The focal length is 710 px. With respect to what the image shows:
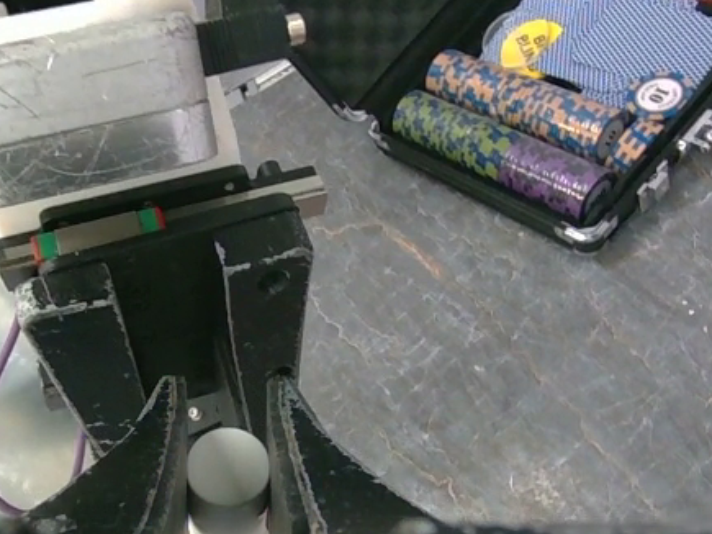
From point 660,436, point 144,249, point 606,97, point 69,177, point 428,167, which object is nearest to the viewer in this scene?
point 69,177

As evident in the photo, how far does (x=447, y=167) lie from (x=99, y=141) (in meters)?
0.467

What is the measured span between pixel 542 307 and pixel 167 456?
0.440 meters

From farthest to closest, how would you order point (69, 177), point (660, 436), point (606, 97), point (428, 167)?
point (428, 167) → point (606, 97) → point (660, 436) → point (69, 177)

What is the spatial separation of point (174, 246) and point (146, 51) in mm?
58

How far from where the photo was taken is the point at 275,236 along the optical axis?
0.523 feet

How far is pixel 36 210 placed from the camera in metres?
0.151

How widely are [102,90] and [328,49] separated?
19.84 inches

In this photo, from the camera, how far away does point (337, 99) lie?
23.52 inches

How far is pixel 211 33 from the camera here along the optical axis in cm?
11.6

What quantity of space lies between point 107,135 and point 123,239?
4.9cm

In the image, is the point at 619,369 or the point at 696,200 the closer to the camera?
the point at 619,369

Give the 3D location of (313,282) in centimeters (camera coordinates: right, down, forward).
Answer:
(-3.7, 1.3, 58.2)

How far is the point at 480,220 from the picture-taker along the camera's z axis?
0.558 metres

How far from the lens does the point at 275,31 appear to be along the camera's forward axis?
122 mm

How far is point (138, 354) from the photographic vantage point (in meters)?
0.179

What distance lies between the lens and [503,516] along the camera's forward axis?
0.448 meters

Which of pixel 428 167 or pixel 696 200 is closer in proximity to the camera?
pixel 696 200

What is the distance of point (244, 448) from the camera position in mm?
126

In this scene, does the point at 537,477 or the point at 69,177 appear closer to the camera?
the point at 69,177

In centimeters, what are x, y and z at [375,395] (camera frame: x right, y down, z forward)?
(1.2, 9.3, 51.7)

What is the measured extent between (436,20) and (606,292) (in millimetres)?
271

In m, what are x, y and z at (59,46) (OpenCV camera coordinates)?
(-0.044, -0.033, 0.101)
